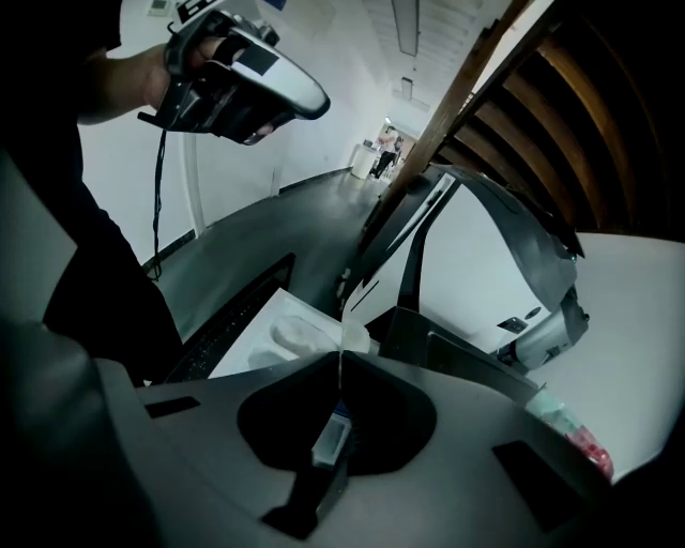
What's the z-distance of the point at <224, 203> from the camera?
Somewhere near 1.25m.
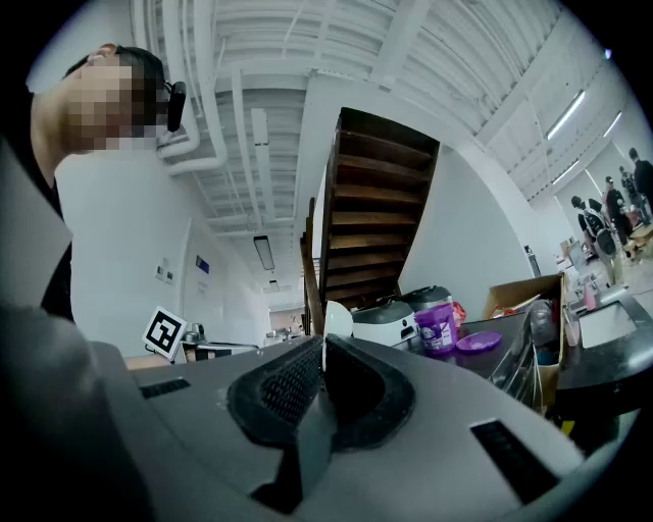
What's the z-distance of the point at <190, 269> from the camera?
Somewhere near 1.18m.
